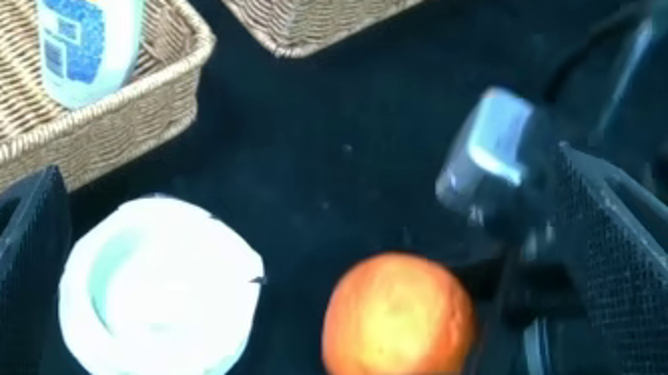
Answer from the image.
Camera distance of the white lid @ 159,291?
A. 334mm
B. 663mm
A

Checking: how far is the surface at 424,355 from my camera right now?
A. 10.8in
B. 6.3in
A

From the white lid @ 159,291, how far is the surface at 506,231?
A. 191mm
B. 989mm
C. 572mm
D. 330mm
A

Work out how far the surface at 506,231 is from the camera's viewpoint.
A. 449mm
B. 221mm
B

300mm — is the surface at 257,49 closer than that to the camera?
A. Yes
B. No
B

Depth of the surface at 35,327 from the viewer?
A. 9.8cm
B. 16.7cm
A

